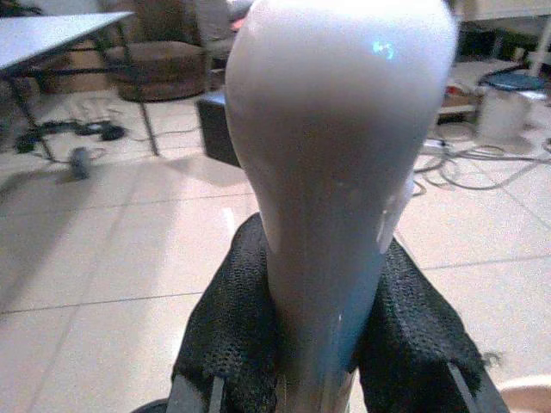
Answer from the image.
A string stretched from the spot at pixel (96, 329) to the spot at pixel (374, 296) would measure 1.061 meters.
A string stretched from the spot at pixel (320, 373) to the spot at pixel (204, 304) would measure 0.026 meters.
From the viewpoint, the spot at pixel (85, 292) is farther than the spot at pixel (380, 82) by approximately 0.985 meters.
